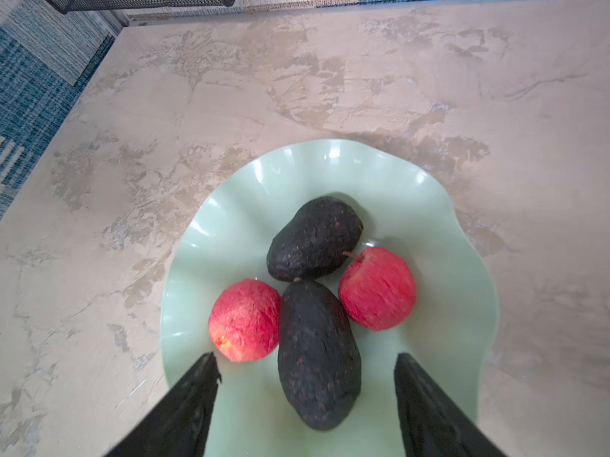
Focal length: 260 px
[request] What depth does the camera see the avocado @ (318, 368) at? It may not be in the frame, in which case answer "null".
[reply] about 162 millimeters
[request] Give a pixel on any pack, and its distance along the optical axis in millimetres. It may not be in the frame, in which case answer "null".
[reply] null
